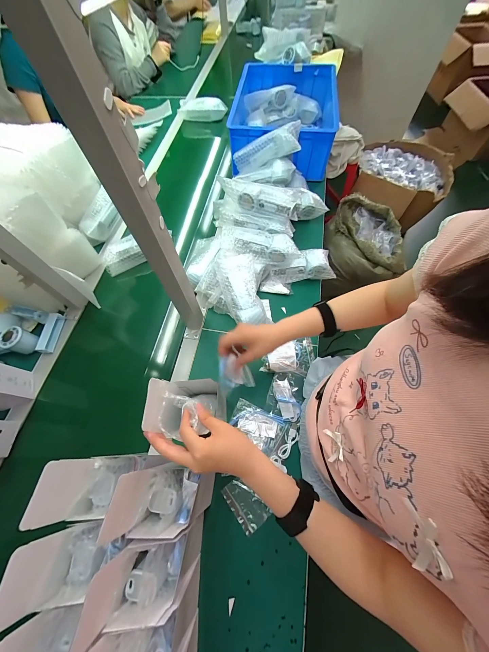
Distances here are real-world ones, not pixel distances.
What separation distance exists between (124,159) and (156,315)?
2.641ft

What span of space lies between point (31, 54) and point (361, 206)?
51.37 inches

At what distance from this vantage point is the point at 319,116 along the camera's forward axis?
0.956 m

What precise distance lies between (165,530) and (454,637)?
11.50 inches

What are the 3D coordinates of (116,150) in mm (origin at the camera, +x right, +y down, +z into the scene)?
(-134, -183, 251)

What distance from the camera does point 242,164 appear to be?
0.771 metres

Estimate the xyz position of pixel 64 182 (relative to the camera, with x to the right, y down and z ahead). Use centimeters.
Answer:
(-46.6, -37.2, 62.3)

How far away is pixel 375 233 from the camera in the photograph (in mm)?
1224

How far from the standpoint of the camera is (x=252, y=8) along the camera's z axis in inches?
71.12

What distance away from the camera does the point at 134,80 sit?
3.800 feet

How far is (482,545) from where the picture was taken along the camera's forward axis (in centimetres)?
13.0

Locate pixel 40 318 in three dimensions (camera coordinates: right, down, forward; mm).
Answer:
(-536, -20, 633)

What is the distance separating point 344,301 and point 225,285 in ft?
0.938

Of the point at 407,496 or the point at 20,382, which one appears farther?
the point at 20,382

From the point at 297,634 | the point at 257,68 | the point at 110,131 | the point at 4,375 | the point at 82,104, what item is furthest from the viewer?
the point at 257,68

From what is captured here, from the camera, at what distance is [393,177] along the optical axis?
53.82 inches

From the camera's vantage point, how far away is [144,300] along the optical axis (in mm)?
965

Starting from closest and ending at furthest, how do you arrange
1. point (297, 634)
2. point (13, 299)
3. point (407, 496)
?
point (407, 496) → point (297, 634) → point (13, 299)

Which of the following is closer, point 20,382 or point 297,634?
point 297,634

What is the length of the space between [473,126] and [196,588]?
2856 millimetres

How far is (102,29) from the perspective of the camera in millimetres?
1079

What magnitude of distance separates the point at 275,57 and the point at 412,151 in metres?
0.971

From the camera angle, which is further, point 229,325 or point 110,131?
point 229,325
